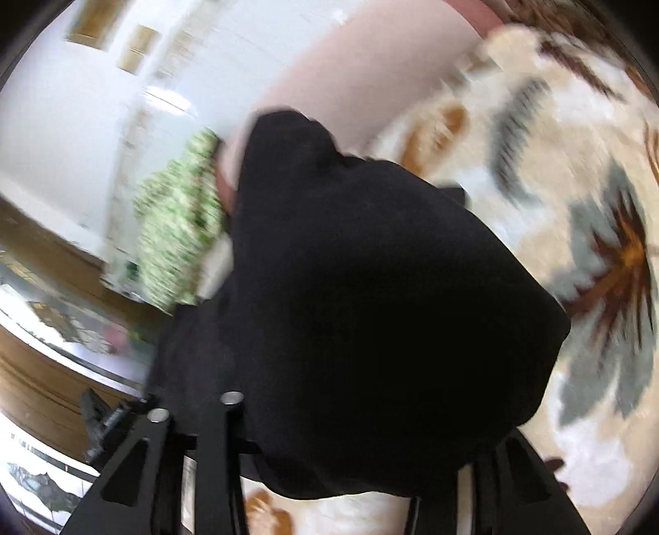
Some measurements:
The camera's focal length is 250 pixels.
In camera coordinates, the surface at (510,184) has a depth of 16.5 centimetres.
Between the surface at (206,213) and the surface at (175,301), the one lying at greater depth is the surface at (175,301).
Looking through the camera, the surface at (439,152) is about 24.9 centimetres away.
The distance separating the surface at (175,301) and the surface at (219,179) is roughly 43.0 centimetres.
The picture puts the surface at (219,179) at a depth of 55.6 centimetres.
